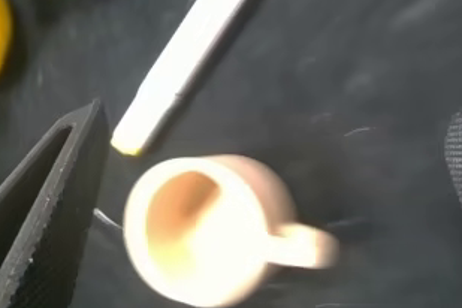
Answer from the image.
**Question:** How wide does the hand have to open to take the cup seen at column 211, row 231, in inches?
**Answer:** 2.6 inches.

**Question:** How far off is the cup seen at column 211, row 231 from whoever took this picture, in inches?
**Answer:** 7.5 inches.

